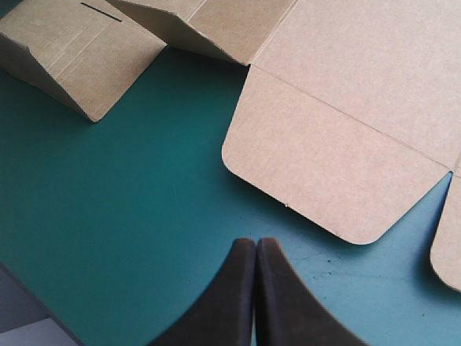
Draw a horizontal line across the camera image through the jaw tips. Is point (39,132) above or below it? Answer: Above
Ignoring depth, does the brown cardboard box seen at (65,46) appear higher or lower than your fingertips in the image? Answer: Higher
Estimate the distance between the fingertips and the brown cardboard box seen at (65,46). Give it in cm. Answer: About 34.6 centimeters
